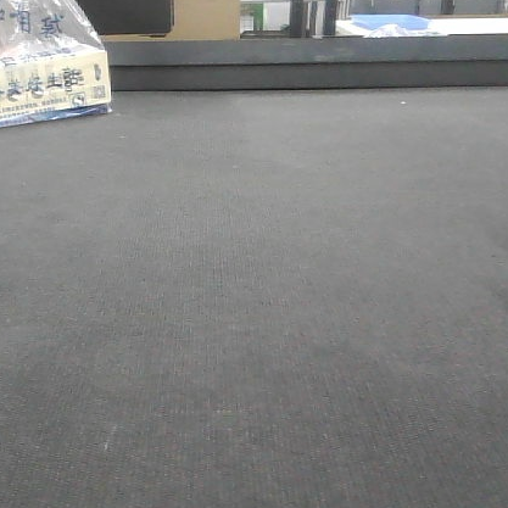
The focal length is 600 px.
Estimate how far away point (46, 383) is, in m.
0.300
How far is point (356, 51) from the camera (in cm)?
95.2
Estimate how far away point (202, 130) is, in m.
0.747
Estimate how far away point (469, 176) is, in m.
0.583
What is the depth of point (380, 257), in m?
0.428
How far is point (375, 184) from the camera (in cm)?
57.1
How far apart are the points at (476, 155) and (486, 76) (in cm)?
40.6
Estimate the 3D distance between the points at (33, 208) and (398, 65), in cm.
69.8
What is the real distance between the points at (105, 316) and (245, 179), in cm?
27.9
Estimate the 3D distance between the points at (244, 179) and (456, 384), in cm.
33.3
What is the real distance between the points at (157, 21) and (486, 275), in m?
0.756
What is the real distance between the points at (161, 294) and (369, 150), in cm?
38.4
